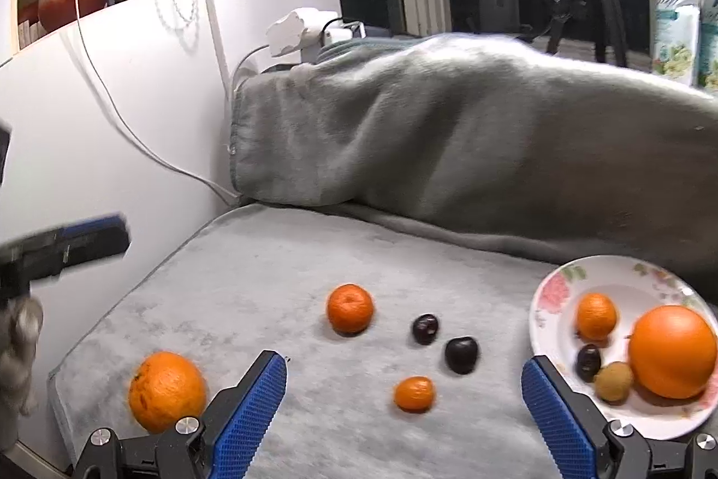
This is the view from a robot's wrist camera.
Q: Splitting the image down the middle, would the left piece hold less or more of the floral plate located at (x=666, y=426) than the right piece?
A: Less.
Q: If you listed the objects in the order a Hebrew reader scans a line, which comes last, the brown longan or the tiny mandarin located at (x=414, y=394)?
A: The tiny mandarin.
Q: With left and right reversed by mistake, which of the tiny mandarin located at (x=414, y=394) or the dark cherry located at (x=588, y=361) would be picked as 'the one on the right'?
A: The tiny mandarin.
